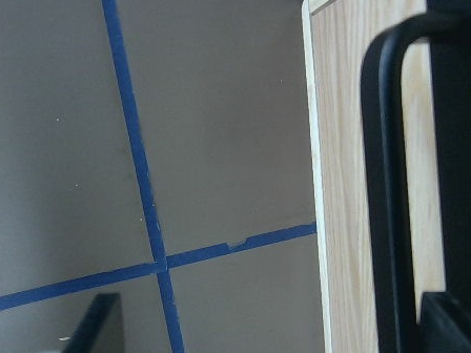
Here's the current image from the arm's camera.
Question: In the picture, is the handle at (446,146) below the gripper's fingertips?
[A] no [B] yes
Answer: A

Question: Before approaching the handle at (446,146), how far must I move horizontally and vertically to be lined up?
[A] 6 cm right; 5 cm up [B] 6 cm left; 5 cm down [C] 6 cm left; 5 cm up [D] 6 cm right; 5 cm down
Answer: A

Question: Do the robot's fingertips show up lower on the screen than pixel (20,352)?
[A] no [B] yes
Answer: A

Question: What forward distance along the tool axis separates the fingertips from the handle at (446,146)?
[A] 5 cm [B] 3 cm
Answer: B

